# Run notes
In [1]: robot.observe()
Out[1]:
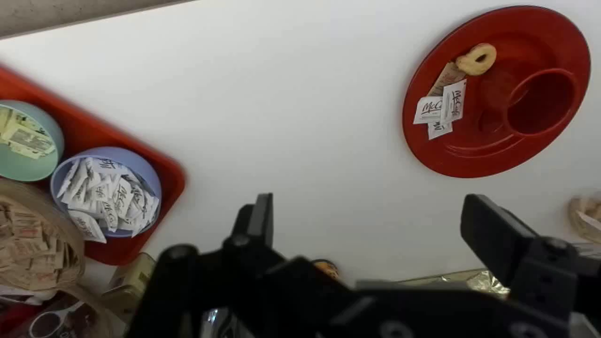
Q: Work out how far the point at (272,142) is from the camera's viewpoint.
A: around 557 millimetres
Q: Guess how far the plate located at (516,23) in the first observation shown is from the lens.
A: around 452 millimetres
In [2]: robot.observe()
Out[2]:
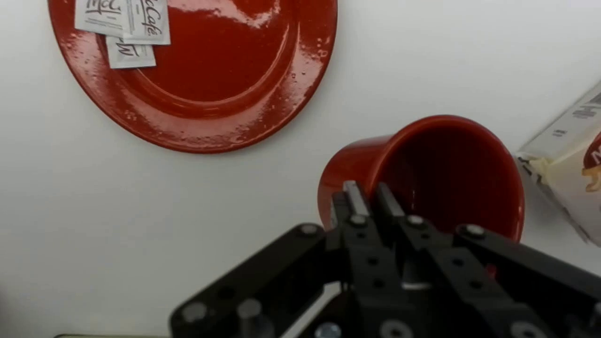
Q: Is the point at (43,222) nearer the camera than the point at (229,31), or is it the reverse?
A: the point at (229,31)
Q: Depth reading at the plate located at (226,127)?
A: around 362 millimetres
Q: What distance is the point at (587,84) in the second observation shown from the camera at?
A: around 358 millimetres
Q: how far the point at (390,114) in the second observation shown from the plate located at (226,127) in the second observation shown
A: around 175 millimetres
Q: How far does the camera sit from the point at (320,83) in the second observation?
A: around 356 millimetres
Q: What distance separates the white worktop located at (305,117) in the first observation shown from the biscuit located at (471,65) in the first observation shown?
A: around 245 millimetres
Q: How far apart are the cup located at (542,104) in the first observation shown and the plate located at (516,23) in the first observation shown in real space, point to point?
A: around 123 millimetres
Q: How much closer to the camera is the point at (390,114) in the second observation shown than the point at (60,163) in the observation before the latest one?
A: 188 millimetres
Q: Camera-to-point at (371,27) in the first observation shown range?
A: around 464 millimetres
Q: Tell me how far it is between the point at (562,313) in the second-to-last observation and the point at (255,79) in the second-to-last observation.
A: around 470 millimetres
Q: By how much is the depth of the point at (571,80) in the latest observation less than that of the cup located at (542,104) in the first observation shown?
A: 136 millimetres
